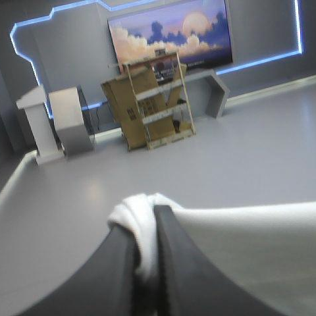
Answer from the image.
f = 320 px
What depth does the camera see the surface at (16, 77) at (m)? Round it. The surface at (16, 77) has a depth from the camera of 5.33m.
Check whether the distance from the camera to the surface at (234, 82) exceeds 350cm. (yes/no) Yes.
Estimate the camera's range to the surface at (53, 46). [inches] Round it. The distance between the lens and the surface at (53, 46) is 204in.
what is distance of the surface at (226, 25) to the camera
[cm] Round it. The surface at (226, 25) appears at a camera distance of 562cm.
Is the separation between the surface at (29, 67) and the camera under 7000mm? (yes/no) Yes.
